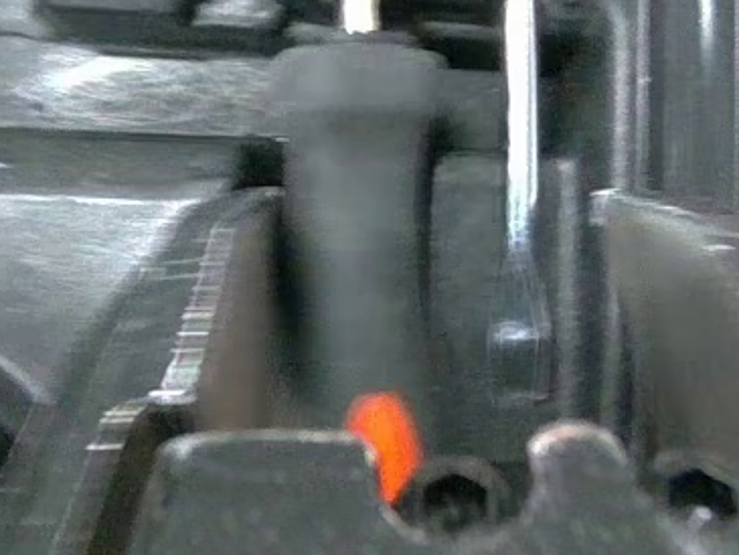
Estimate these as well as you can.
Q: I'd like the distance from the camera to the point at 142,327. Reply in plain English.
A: I'd estimate 7.3 centimetres.
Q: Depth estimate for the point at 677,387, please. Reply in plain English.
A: The camera is 9.5 centimetres from the point at 677,387.
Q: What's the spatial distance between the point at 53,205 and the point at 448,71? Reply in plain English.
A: I get 5.4 centimetres.
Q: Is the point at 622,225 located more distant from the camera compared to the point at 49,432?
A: Yes
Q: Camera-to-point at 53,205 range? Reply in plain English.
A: Roughly 9.7 centimetres.
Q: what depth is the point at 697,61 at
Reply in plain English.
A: Depth: 10.2 centimetres.
